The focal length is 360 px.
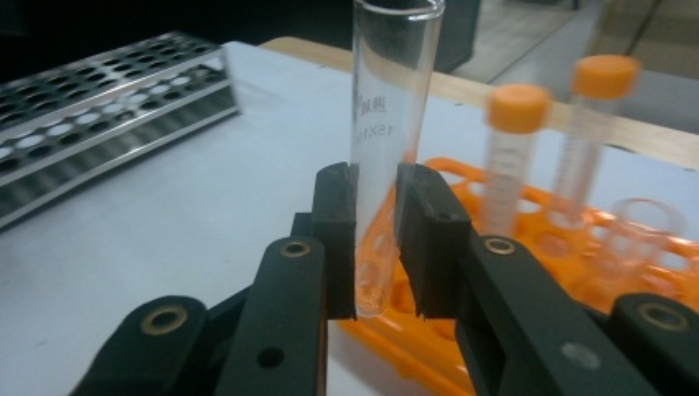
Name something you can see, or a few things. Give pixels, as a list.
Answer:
- bare tube (388, 149)

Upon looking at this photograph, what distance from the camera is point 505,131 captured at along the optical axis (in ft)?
0.427

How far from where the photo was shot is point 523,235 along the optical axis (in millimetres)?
187

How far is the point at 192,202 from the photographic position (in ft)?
0.970

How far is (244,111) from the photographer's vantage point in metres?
0.402

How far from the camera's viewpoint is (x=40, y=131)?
0.296 m

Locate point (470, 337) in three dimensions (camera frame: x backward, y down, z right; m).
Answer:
(-0.075, 0.029, 0.025)

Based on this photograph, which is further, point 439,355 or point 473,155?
point 473,155

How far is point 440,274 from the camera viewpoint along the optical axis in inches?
3.07

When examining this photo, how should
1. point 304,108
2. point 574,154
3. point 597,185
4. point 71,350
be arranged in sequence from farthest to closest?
point 304,108
point 597,185
point 71,350
point 574,154

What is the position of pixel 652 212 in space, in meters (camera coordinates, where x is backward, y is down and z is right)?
(-0.255, 0.010, 0.218)

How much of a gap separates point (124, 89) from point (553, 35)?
9.260 feet

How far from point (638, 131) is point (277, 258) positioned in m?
0.438

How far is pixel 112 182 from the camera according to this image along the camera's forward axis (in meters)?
0.321

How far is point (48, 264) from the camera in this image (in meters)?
0.255

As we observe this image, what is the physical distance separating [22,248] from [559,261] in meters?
0.361

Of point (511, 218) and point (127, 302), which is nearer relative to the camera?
point (511, 218)

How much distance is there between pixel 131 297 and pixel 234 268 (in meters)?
0.067
